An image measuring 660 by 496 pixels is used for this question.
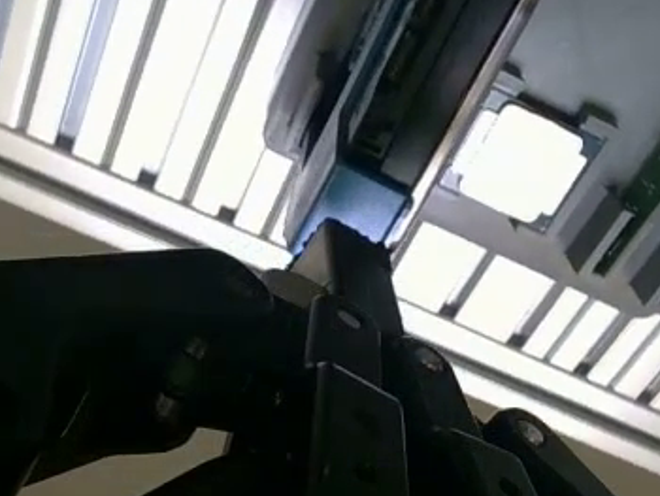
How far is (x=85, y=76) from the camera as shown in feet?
1.078

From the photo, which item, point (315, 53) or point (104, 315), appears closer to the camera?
point (104, 315)

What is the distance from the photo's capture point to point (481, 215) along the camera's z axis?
0.336 meters

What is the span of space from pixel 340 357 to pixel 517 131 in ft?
0.733

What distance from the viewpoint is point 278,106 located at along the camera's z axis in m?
0.322

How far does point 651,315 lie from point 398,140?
0.242 m

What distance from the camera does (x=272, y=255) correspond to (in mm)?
362

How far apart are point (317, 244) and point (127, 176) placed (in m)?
0.214

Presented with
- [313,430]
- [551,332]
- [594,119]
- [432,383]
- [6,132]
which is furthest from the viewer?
[551,332]

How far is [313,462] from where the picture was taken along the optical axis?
80mm

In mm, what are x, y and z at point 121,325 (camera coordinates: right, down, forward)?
(-26, 10, 94)

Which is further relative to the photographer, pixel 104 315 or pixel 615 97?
pixel 615 97

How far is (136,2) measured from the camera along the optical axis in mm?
312

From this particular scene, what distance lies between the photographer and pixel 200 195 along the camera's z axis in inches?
13.81

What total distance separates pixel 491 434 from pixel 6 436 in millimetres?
75

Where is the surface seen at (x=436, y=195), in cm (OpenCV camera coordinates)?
(4.7, -2.3, 33.2)

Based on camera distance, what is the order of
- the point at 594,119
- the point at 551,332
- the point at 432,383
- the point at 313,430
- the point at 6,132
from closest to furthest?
the point at 313,430
the point at 432,383
the point at 594,119
the point at 6,132
the point at 551,332

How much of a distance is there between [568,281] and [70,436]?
293 millimetres

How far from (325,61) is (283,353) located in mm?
218

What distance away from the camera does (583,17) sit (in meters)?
0.298

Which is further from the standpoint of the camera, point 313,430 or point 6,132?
point 6,132

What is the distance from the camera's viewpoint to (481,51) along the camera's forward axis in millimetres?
162

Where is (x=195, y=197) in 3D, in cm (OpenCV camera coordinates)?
(-6.3, -2.3, 35.1)
